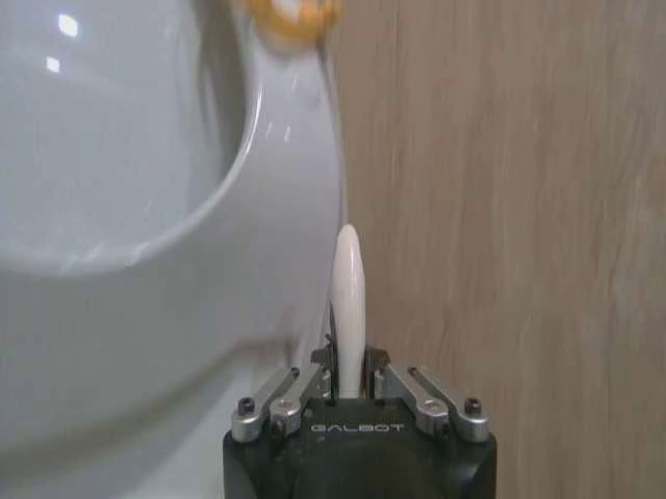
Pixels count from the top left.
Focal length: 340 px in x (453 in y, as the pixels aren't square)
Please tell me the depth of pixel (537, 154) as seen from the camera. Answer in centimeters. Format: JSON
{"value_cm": 40.5}
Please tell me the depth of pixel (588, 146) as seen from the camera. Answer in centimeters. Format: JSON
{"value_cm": 37.4}
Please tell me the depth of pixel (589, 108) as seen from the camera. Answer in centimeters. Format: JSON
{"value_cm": 37.6}
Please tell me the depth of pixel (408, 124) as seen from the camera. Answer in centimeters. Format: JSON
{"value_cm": 52.2}
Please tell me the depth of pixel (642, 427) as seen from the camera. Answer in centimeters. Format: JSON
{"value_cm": 32.8}
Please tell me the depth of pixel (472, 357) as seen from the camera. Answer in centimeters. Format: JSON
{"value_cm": 43.3}
